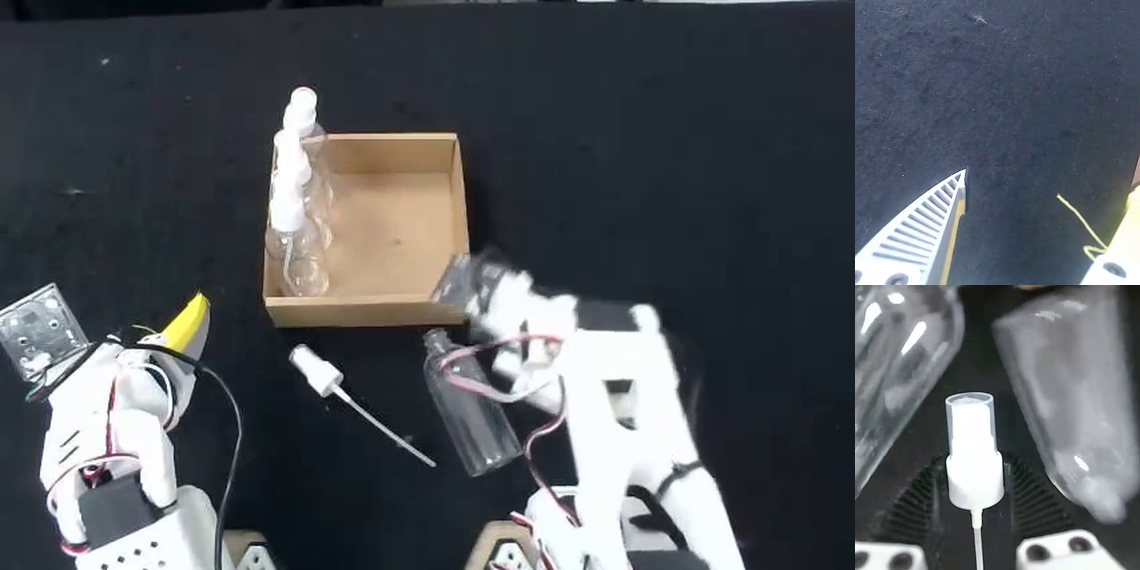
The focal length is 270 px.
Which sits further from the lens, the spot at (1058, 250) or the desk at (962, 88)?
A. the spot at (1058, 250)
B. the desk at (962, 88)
B

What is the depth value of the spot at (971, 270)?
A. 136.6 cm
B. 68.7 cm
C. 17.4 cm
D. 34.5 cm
C

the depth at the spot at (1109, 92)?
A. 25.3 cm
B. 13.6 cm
A

